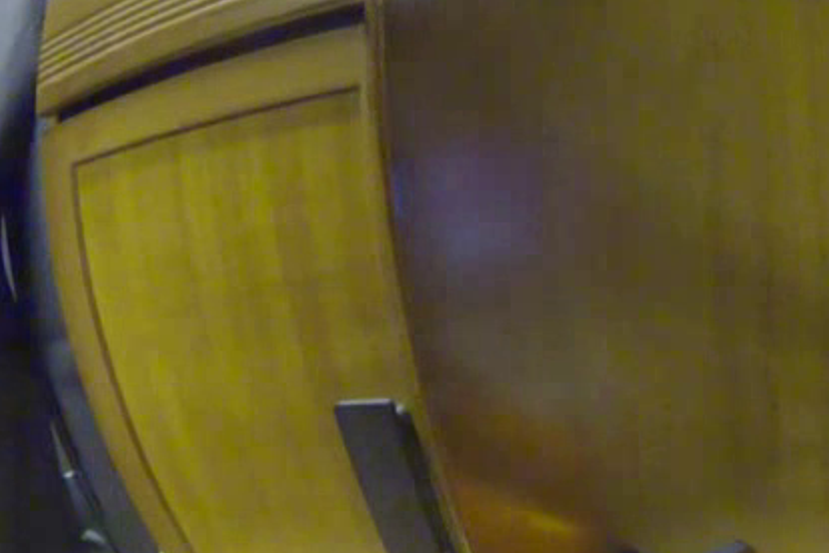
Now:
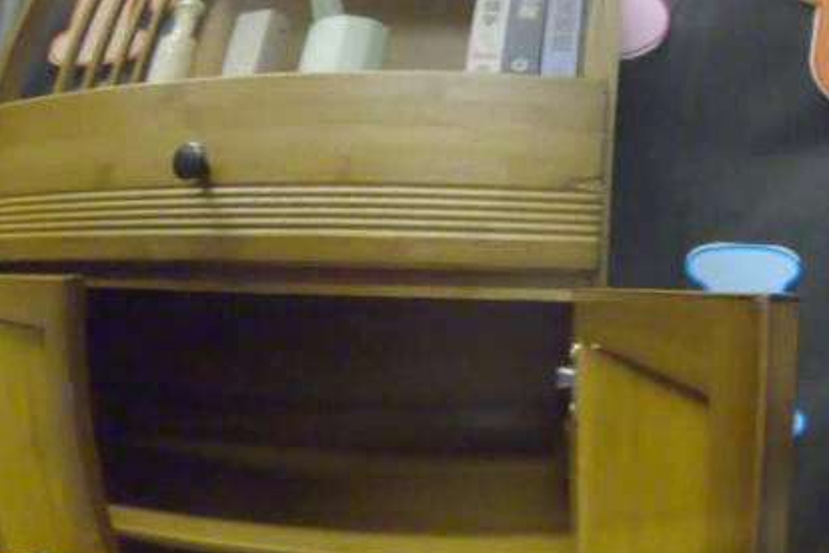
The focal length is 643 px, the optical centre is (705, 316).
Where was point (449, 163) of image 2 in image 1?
out of view
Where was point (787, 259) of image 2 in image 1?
out of view
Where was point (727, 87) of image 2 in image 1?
out of view
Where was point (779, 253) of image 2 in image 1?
out of view
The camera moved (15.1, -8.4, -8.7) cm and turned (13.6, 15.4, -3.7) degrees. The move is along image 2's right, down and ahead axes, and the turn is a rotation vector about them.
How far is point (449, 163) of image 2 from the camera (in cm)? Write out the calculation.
In image 1: out of view, so can't triangulate
Depth ≈ 36.0 cm
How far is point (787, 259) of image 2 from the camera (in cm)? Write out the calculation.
In image 1: out of view, so can't triangulate
Depth ≈ 84.2 cm
